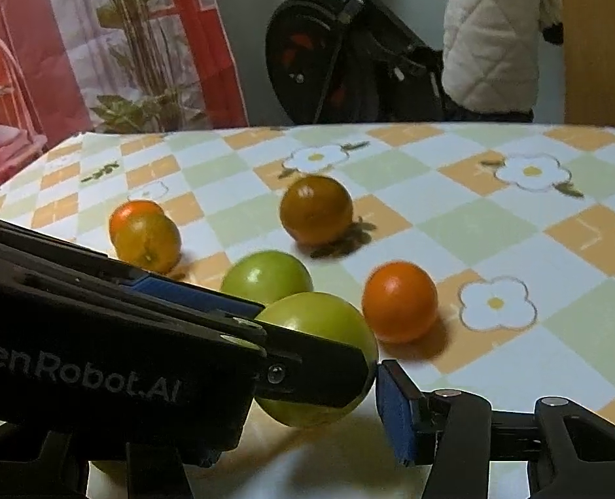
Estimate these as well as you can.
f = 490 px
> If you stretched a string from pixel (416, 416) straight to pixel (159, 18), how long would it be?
1144 mm
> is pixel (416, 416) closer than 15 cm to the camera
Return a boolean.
True
